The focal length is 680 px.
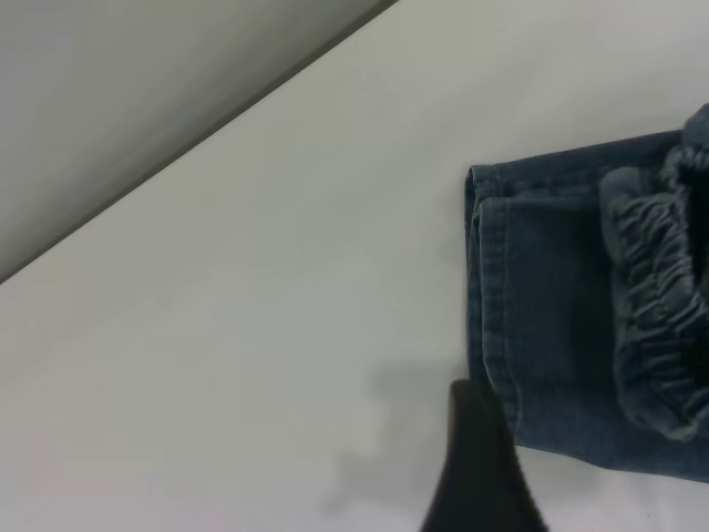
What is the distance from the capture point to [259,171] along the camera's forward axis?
1.709ft

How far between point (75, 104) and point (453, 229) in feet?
0.964

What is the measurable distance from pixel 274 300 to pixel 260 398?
6.9 cm

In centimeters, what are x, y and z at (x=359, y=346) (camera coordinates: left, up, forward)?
(0.2, -4.9, 45.5)

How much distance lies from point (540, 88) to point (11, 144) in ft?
1.267

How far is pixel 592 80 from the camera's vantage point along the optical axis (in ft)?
1.565

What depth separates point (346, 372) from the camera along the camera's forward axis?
451mm

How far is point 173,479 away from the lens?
0.456 meters

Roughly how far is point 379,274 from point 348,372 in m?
0.071

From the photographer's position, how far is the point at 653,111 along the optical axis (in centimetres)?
45.8

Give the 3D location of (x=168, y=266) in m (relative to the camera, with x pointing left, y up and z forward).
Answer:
(0.146, 0.005, 0.512)

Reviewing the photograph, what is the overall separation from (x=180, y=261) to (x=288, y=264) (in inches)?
3.43

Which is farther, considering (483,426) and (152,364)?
(152,364)

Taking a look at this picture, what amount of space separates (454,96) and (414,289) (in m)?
0.151

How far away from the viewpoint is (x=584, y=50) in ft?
1.596

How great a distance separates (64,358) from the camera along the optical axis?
1.667 ft

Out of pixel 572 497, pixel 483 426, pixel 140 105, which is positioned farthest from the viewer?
pixel 140 105

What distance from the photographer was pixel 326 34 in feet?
1.963

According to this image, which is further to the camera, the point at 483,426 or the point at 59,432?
the point at 59,432

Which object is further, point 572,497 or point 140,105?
point 140,105

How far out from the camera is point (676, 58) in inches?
18.41

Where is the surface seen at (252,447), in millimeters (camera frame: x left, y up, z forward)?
(73, -115, 450)

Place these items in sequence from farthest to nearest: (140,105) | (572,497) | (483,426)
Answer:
(140,105) → (572,497) → (483,426)
